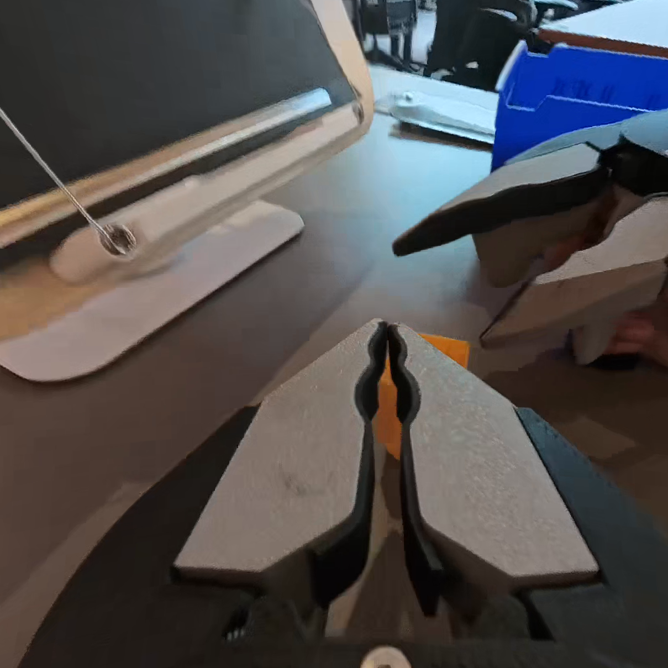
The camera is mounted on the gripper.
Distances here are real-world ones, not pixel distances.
Going straight from point 298,259 to point 431,167 covers 22.3 cm.
Between point 379,74 and point 298,259, the object deeper in the scene is point 379,74.
In the real scene, point 635,130 and point 195,421 are separated by 24.5 cm, point to point.
In this image, the depth of point 440,341 is roughly 18.3 cm.
Of point 195,421 and point 431,167, the one in front from the camera's view is point 195,421.
Straight-line distance, point 440,341 to point 379,74: 74.2 cm.
Point 24,571 lies at roughly 17.6 cm from the camera.
